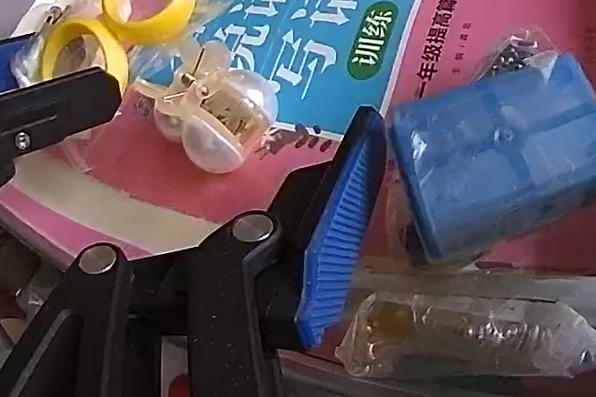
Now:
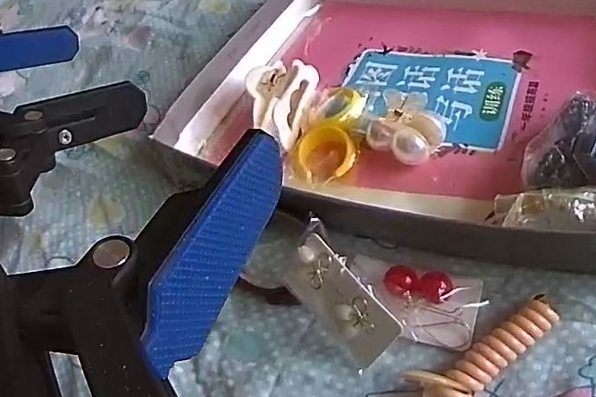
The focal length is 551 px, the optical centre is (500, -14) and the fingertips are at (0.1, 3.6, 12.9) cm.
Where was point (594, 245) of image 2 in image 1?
out of view
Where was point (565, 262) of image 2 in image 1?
out of view
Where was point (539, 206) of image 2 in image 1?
[406, 326]
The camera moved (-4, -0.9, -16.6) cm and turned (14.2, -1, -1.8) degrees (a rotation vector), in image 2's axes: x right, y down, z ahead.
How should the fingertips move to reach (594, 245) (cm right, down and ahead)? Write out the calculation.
Match in image 1: out of view, so can't triangulate
Depth by eye ≈ 22.9 cm
Right of the camera ≈ 4.3 cm
Down from the camera ≈ 11.8 cm
From the fingertips = (right, down, depth) - fingertips = (4.3, 11.8, 22.9) - (0.1, 3.6, 12.9) = (4.2, 8.2, 10.0) cm
Is that point where the fingertips would close? no
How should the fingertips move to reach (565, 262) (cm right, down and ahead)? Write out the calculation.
Match in image 1: out of view, so can't triangulate
Depth by eye ≈ 24.2 cm
Right of the camera ≈ 3.1 cm
Down from the camera ≈ 13.4 cm
From the fingertips = (right, down, depth) - fingertips = (3.1, 13.4, 24.2) - (0.1, 3.6, 12.9) = (3.0, 9.8, 11.3) cm
Is that point where the fingertips would close? no
